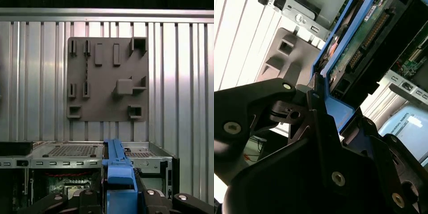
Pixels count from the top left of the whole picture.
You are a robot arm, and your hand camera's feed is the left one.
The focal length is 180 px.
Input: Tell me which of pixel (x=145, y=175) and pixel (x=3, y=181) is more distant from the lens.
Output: pixel (x=3, y=181)
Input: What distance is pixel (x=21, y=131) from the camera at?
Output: approximately 45.1 centimetres
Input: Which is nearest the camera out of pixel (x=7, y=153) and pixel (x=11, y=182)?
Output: pixel (x=7, y=153)
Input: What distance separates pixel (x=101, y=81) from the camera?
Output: approximately 45.3 centimetres
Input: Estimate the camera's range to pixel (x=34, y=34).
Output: approximately 46.1 centimetres
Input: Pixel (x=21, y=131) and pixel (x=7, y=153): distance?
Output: approximately 16.0 centimetres
